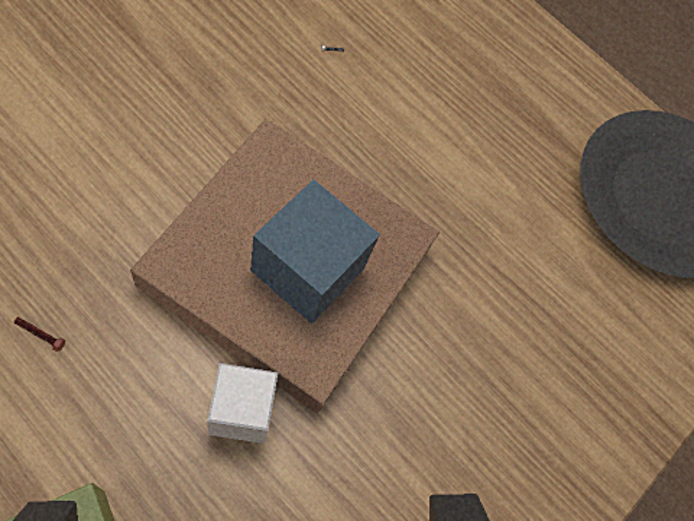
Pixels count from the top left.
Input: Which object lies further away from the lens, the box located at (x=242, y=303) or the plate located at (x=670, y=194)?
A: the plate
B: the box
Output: A
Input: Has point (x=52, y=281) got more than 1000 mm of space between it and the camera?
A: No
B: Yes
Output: A
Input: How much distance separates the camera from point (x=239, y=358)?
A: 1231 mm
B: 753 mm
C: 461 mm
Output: C
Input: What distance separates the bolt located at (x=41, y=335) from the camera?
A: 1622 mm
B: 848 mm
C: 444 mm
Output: C
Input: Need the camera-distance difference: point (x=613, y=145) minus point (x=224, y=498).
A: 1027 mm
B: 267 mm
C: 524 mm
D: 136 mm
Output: D
